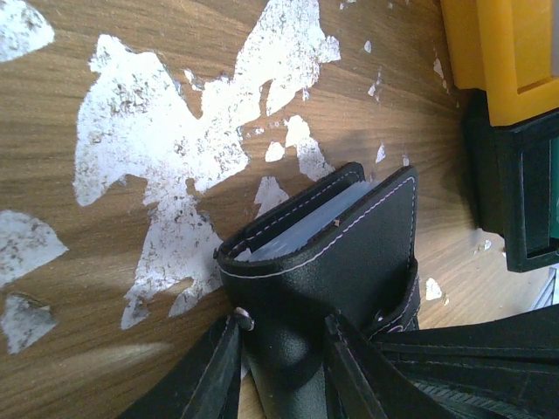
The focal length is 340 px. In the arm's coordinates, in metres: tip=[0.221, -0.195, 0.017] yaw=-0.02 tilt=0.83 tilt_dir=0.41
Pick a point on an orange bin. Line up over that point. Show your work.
Orange bin: pixel (500, 38)
Going straight down, the gripper lands at: (280, 335)
Gap right in the image: about 0.106 m
Gap up in the image: about 0.098 m
Image right, in the arm's axes = (cos(yaw), sin(yaw)) = (cos(-0.02), sin(-0.02)) = (1.000, -0.020)
Image up, in the arm's axes = (-sin(yaw), cos(yaw)) = (0.020, 1.000)
Move = gap right * image right + gap up * image up = 0.106 * (1.000, -0.020) + 0.098 * (0.020, 1.000) = (0.108, 0.096) m
New position = tip + move = (0.221, -0.195) + (0.108, 0.096) = (0.329, -0.099) m
Distance to move = sqrt(0.108^2 + 0.096^2) = 0.144 m
Lined up to begin with (within 0.02 m)? 0.144 >= 0.02, so no
